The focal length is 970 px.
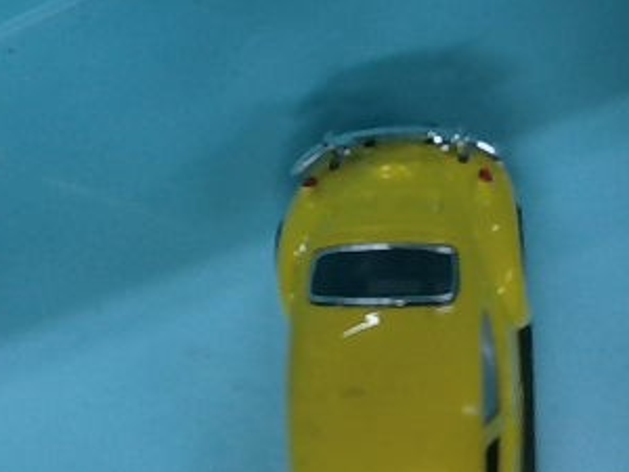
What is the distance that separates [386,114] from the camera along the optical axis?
20.9 cm

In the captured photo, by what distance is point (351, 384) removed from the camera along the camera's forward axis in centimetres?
18.5

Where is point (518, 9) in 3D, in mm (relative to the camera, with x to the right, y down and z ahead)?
(43, -48, 200)

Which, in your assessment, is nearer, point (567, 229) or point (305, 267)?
point (305, 267)

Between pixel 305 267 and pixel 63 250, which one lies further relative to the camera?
pixel 63 250

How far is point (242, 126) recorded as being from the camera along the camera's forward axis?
0.704ft

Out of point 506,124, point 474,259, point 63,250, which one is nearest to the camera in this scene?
point 474,259

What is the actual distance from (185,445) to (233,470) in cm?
1.3

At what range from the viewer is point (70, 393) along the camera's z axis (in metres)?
0.236

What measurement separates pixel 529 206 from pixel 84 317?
106 millimetres

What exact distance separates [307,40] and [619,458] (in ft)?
0.388

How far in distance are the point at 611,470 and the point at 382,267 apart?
8.4cm

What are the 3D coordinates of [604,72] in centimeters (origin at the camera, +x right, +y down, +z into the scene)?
(6.1, -3.5, 20.1)

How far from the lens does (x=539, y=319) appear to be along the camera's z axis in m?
0.217

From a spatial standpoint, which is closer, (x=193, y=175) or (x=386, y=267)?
(x=386, y=267)

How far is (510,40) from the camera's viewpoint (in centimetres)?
20.2

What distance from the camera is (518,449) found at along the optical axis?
0.630ft

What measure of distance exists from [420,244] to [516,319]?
0.027 metres

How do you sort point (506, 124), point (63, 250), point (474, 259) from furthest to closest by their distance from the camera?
point (63, 250) → point (506, 124) → point (474, 259)

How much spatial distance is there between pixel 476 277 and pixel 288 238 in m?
0.037

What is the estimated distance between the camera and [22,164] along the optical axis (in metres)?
0.222

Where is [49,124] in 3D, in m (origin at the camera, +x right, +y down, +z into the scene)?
(-0.059, -0.025, 0.219)

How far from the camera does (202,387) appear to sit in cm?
23.1
